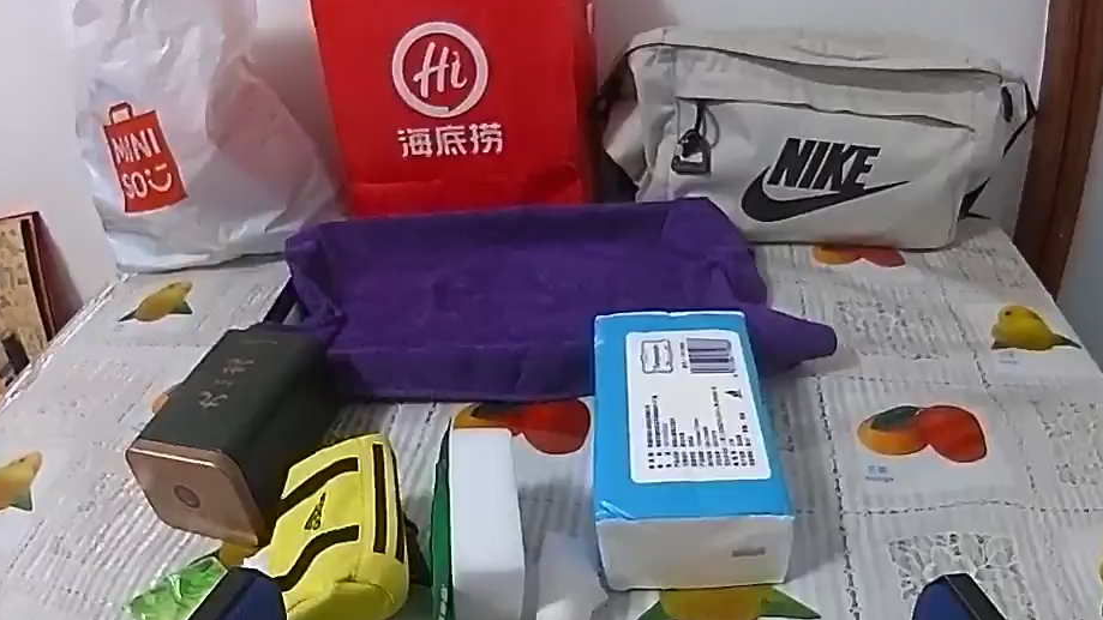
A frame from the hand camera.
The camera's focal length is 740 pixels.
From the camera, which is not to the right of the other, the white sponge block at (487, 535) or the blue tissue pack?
the white sponge block
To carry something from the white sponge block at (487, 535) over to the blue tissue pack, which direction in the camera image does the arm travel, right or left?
right
